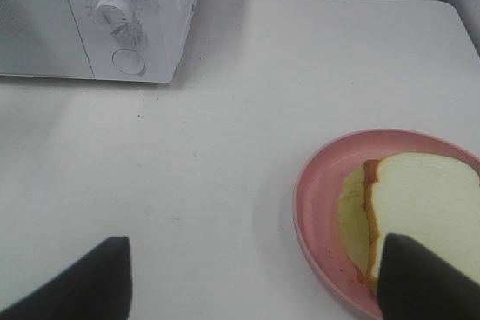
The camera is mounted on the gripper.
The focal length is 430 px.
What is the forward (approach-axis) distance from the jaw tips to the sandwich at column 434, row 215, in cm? Approximately 20.7 cm.
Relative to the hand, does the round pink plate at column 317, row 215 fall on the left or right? That's right.
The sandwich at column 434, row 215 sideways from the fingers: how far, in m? Maybe 0.148 m right.
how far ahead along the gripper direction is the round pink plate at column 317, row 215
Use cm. The round pink plate at column 317, row 215: 25.0 cm.
